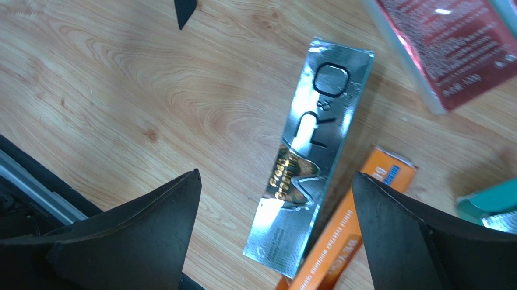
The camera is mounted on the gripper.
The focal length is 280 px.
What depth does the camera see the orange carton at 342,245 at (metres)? 0.218 metres
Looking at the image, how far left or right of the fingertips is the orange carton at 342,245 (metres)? Right 0.051 metres
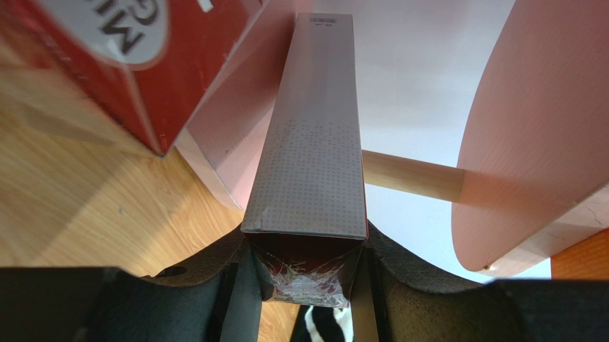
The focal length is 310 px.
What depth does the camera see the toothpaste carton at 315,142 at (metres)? 0.125 metres
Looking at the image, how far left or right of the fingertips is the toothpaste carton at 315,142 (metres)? Right 0.003 metres
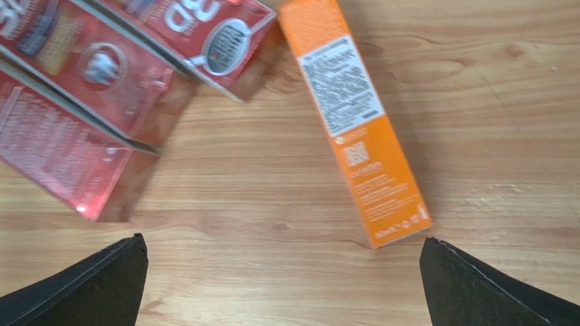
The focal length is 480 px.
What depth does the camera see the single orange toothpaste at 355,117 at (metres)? 0.279 metres
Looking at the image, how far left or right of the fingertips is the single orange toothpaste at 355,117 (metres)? Right 0.043 metres
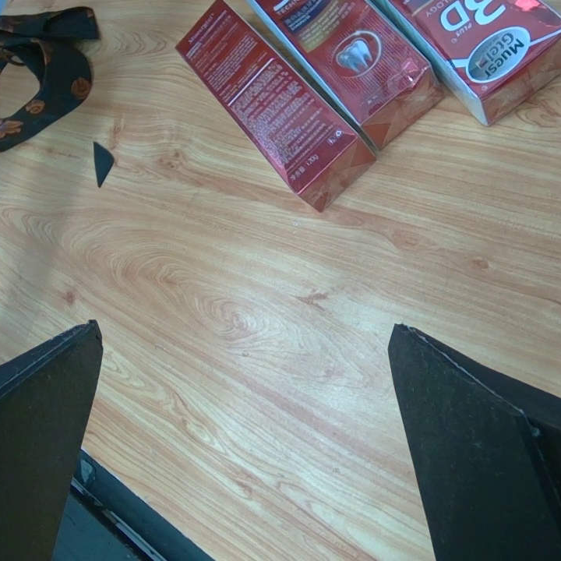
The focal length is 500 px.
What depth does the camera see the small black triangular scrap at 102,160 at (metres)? 0.512 metres
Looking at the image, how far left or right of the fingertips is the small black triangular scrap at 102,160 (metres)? Left 0.145 metres
